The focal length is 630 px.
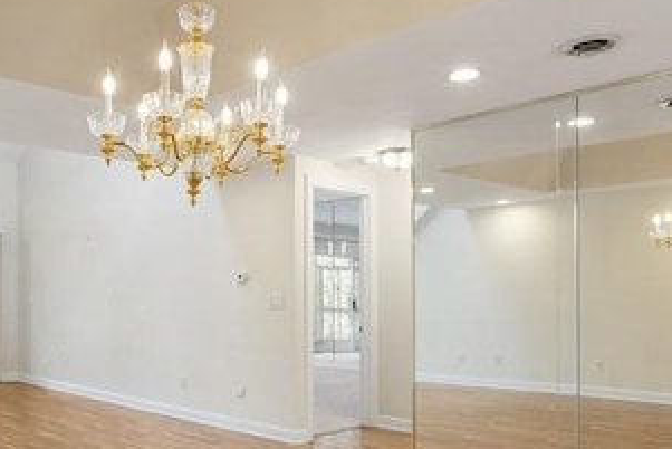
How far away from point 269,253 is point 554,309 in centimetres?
234

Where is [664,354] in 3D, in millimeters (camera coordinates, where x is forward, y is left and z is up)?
(4506, -2011, -858)

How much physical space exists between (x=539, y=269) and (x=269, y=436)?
264 cm

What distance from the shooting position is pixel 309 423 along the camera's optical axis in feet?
18.5

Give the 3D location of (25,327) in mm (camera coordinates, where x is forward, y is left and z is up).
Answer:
(8955, 4811, -1569)

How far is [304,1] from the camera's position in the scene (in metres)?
3.70

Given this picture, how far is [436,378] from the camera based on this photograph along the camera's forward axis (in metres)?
5.23

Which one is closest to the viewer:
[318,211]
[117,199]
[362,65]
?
[362,65]

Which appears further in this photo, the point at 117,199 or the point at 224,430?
the point at 117,199

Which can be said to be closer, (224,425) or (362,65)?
(362,65)

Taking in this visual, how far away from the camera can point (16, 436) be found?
17.2 feet

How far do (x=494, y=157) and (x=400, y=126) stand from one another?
28.4 inches

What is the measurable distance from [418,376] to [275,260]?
5.19 feet

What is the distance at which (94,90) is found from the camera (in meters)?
4.06

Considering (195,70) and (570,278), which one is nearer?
(195,70)

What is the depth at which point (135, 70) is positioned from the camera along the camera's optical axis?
427 centimetres

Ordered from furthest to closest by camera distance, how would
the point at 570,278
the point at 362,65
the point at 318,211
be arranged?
the point at 318,211 → the point at 570,278 → the point at 362,65

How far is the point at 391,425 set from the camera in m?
6.35

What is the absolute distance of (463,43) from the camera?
11.9 feet

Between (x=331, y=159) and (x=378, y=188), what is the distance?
82 centimetres

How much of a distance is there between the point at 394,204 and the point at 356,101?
91.3 inches

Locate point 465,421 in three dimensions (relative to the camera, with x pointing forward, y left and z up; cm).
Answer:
(503, -95, -152)

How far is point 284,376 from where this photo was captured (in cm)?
560
